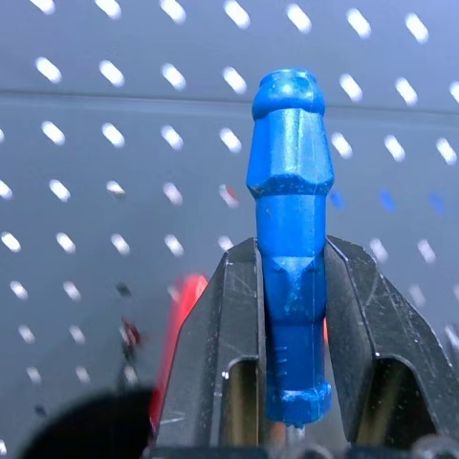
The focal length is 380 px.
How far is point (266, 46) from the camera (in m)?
0.17
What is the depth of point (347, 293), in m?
0.07
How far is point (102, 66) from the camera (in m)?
0.16
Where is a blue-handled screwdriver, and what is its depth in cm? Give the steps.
Pixel: (290, 210)
Opposite edges: (290, 70), (290, 423)
Size in pixels = 423 − 70 = 353 px
True size ≈ 8.9 cm
Depth = focal length × true size ÷ size in pixels = 380 × 8.9 ÷ 353 = 9.6 cm
